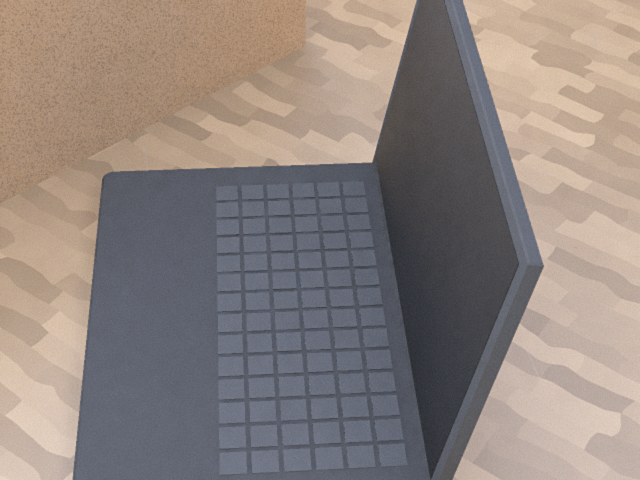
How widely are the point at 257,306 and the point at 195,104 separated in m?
0.254

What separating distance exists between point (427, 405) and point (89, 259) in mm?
282

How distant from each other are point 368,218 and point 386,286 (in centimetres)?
7.0

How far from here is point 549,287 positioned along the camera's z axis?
829 mm

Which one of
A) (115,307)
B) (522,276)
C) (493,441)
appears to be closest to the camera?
(522,276)

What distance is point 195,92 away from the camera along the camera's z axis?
979 mm

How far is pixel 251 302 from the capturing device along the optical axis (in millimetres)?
797

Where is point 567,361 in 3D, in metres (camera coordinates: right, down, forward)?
(0.163, 0.080, 0.779)

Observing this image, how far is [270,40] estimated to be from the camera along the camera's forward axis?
3.322 ft

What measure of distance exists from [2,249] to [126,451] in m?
0.220

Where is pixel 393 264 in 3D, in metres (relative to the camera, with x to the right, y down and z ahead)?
(0.051, 0.017, 0.817)

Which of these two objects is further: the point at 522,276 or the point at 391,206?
the point at 391,206

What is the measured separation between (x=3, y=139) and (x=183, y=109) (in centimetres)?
17.1

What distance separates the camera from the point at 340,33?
1.065 m

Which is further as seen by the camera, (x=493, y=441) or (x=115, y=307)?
(x=115, y=307)

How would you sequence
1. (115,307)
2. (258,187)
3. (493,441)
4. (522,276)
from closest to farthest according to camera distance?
(522,276), (493,441), (115,307), (258,187)

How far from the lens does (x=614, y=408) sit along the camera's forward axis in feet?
2.460

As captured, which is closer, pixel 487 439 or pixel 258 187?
pixel 487 439

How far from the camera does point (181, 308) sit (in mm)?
793

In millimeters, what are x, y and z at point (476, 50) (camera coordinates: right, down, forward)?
(92, -111, 690)

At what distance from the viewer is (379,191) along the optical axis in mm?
879

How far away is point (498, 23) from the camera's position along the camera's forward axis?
108.1 centimetres

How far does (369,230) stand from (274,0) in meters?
0.249
